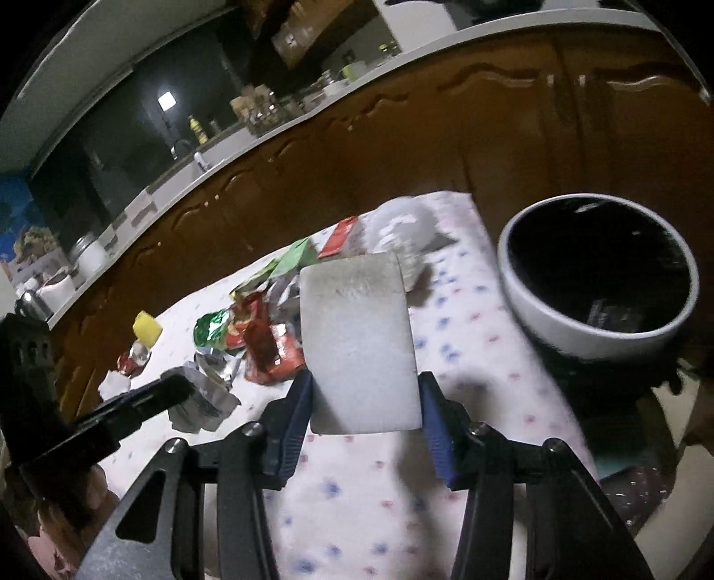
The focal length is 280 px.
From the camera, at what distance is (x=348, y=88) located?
0.81 m

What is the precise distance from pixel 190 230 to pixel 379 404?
1.55 metres

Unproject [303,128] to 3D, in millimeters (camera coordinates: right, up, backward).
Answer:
(-333, 991, -1270)

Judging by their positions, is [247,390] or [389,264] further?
[247,390]

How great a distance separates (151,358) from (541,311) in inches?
25.70

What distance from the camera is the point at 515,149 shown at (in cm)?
50.4

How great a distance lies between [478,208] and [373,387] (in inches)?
33.08

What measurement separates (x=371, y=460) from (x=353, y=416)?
0.08 m

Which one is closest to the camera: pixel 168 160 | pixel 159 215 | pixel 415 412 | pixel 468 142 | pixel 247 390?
pixel 415 412

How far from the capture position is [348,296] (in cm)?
10.6

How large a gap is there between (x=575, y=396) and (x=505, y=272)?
10.8 cm

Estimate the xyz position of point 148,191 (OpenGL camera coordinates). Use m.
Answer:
(-1.536, 0.824, -1.385)

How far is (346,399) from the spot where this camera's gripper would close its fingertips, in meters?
0.03

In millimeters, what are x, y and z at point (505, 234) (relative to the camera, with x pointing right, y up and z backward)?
(132, 67, -222)

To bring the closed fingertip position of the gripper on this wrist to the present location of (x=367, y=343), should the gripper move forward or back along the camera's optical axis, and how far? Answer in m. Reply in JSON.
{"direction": "back", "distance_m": 0.028}

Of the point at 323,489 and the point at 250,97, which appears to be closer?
the point at 323,489

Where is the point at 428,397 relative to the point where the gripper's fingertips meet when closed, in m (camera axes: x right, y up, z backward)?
(0.023, 0.003, 0.035)

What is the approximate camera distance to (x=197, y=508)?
0.162ft

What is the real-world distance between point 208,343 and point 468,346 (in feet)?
1.00

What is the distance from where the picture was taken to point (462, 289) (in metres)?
0.23

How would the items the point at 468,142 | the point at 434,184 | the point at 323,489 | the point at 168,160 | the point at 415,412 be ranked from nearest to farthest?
the point at 415,412 → the point at 323,489 → the point at 468,142 → the point at 434,184 → the point at 168,160

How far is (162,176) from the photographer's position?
139.0cm

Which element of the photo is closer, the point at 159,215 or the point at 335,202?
the point at 159,215

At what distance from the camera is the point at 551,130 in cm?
38.0

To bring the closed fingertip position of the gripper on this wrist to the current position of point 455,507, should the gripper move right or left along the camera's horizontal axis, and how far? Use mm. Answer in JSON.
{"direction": "right", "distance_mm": 49}

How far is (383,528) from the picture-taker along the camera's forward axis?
0.391 ft

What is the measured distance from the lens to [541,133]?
408 mm
